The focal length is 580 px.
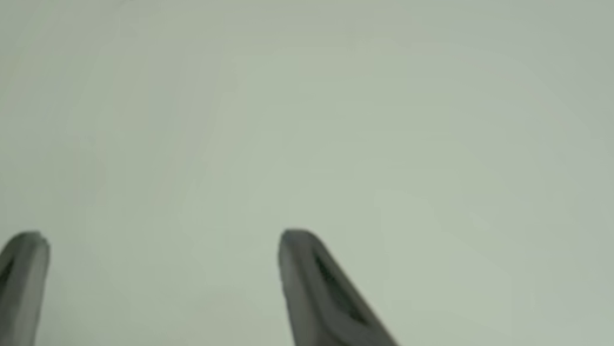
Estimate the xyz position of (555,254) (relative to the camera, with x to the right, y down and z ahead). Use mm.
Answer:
(310, 107, 833)

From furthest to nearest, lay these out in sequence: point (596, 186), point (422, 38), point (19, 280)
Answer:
point (596, 186) → point (422, 38) → point (19, 280)

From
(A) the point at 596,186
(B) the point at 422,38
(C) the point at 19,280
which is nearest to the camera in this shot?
(C) the point at 19,280

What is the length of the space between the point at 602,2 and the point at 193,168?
455 mm

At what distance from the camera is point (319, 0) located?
62.3 cm

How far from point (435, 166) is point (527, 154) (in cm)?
10.1

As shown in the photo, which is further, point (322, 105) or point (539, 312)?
point (539, 312)

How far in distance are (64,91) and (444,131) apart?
17.25 inches

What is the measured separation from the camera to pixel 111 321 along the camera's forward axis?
2.677ft

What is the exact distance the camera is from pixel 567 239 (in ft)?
2.699

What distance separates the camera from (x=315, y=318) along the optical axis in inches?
3.50

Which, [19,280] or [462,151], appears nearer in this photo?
[19,280]

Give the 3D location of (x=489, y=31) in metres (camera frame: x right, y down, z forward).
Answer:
(0.182, -0.145, 0.668)

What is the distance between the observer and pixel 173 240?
29.56 inches

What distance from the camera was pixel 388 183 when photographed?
2.453 ft

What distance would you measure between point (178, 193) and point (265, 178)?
0.362 ft

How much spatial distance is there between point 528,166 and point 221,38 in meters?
0.393

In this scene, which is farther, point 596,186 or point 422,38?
point 596,186

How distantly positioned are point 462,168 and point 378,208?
10.6 centimetres

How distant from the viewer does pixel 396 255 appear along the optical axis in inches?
31.80

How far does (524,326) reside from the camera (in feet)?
2.939

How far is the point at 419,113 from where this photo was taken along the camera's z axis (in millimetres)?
705

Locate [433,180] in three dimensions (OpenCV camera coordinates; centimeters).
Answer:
(14.6, 1.1, 75.4)
